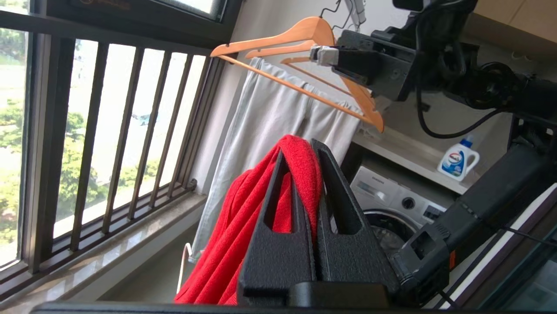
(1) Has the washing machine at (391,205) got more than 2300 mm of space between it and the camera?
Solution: Nope
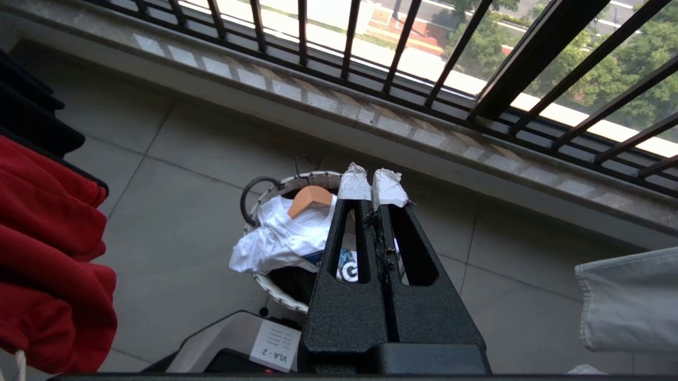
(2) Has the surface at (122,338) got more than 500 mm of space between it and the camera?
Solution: Yep
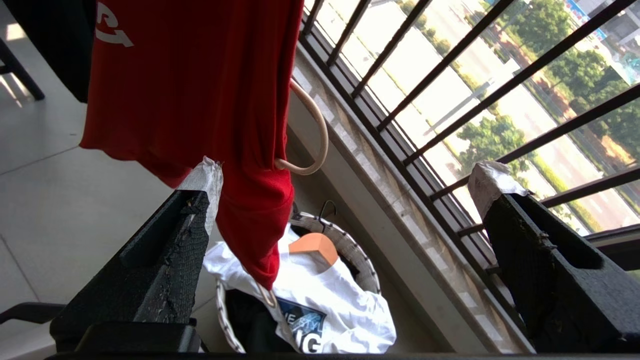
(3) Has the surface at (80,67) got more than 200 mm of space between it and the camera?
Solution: Yep
